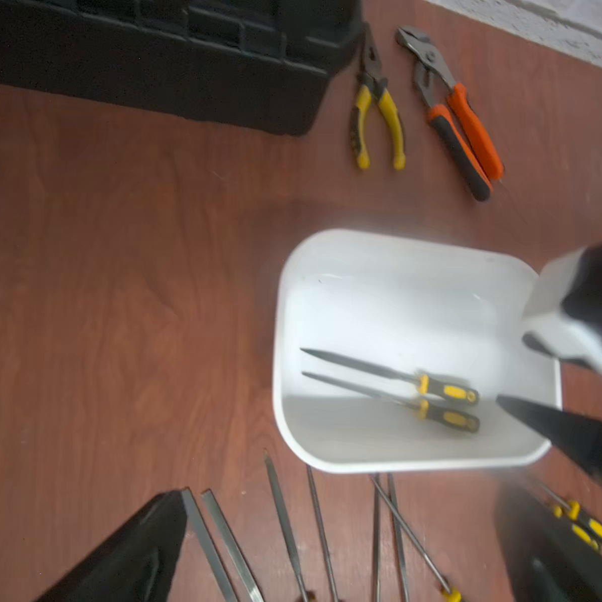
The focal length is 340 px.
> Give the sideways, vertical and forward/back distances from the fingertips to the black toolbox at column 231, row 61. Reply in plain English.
Your fingertips get to the black toolbox at column 231, row 61 if you move the hand 76 mm to the left, 126 mm up and 218 mm forward.
